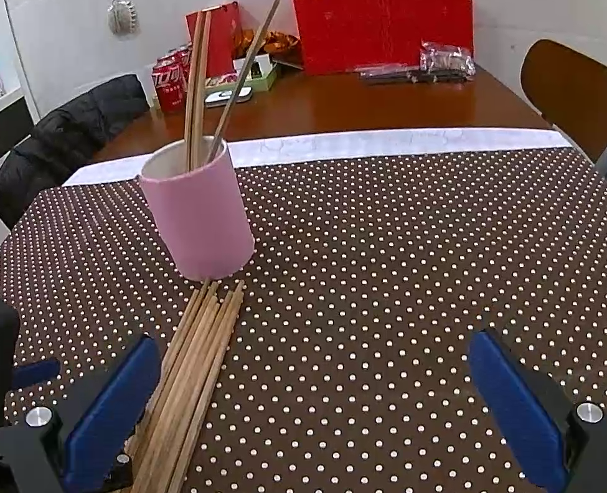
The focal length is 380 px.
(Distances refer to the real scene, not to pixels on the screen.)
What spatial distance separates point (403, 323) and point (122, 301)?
255 millimetres

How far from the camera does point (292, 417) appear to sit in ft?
0.763

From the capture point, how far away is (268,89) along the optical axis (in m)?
0.788

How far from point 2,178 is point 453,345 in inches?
30.29

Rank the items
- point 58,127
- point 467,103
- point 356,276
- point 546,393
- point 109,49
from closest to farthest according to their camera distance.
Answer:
point 546,393 < point 356,276 < point 467,103 < point 58,127 < point 109,49

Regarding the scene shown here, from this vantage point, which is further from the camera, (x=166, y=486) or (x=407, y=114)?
(x=407, y=114)

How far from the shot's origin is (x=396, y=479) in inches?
7.46

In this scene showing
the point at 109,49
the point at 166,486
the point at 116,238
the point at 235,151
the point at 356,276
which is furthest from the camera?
the point at 109,49

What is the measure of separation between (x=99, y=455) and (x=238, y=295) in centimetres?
25.1

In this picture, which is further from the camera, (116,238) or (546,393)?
(116,238)

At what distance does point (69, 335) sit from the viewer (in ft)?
1.022

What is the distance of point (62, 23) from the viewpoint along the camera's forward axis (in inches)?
37.20

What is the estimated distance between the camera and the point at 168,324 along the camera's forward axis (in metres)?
0.310

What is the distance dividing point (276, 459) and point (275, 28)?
1.040 m

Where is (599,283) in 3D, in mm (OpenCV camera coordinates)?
(254, 36, 258)

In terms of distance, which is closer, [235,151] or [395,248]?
[395,248]

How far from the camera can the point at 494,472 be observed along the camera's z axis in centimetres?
17.6

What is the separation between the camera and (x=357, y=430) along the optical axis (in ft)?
0.718

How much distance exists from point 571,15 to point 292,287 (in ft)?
3.777

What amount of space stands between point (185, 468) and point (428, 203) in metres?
0.329

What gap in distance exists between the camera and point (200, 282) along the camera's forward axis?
0.348m

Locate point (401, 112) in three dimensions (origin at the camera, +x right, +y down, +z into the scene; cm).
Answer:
(16.1, -21.8, 58.8)

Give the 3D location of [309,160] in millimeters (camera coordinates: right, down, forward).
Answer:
(8, -112, 492)
